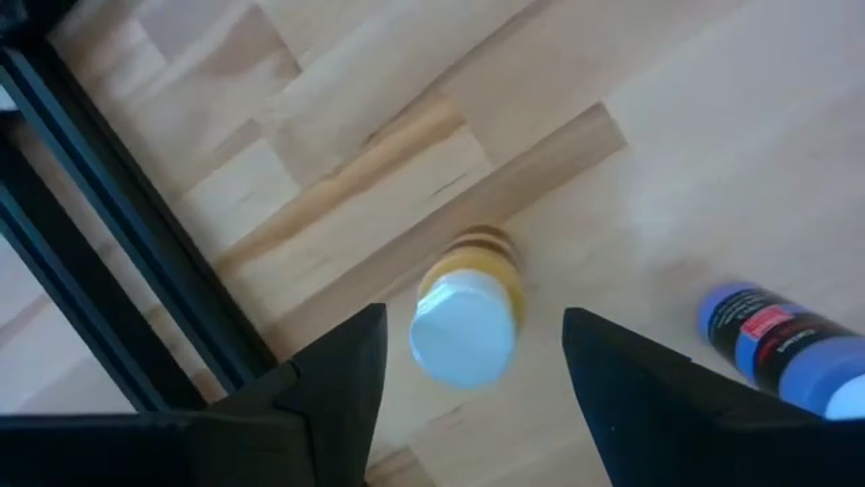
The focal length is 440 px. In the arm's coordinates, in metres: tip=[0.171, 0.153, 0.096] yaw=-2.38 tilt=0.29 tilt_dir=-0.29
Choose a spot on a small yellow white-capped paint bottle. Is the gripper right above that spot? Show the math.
Small yellow white-capped paint bottle: at (464, 318)
Where the gripper would land: (476, 324)
Gap right in the image ≈ -0.004 m
Gap up in the image ≈ 0.002 m
Image right, in the arm's axes = (cos(yaw), sin(yaw)) = (cos(-2.38), sin(-2.38)) = (-0.724, -0.690)
Image up, in the arm's axes = (-sin(yaw), cos(yaw)) = (0.690, -0.724)
Move = gap right * image right + gap up * image up = -0.004 * (-0.724, -0.690) + 0.002 * (0.690, -0.724) = (0.004, 0.001) m
New position = tip + move = (0.171, 0.153) + (0.004, 0.001) = (0.175, 0.154) m
Distance to move = sqrt(0.004^2 + 0.001^2) = 0.004 m
Lined up (within 0.02 m)? 0.004 < 0.02, so yes
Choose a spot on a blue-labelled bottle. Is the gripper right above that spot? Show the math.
Blue-labelled bottle: at (783, 355)
Where the gripper would land: (476, 324)
Gap right in the image ≈ 0.096 m
Gap up in the image ≈ -0.018 m
Image right, in the arm's axes = (cos(yaw), sin(yaw)) = (cos(-2.38), sin(-2.38)) = (-0.724, -0.690)
Image up, in the arm's axes = (-sin(yaw), cos(yaw)) = (0.690, -0.724)
Move = gap right * image right + gap up * image up = 0.096 * (-0.724, -0.690) + (-0.018) * (0.690, -0.724) = (-0.082, -0.053) m
New position = tip + move = (0.171, 0.153) + (-0.082, -0.053) = (0.089, 0.100) m
Distance to move = sqrt((-0.082)^2 + (-0.053)^2) = 0.098 m
Lined up (within 0.02 m)? 0.098 >= 0.02, so no
